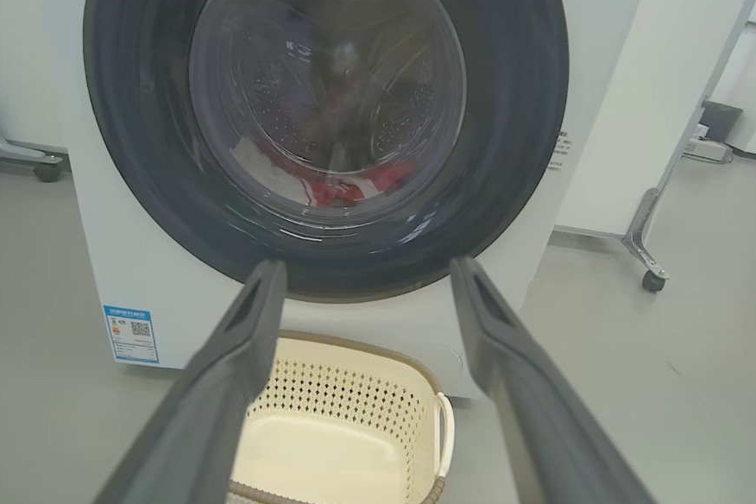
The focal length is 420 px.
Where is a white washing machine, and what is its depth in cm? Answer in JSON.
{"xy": [331, 50], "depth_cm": 45.2}
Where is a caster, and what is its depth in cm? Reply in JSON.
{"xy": [654, 283], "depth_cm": 108.4}
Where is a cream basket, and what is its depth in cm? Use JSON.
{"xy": [347, 436], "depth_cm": 59.5}
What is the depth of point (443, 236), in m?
0.463
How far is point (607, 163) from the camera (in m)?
1.085
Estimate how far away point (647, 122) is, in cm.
102.7
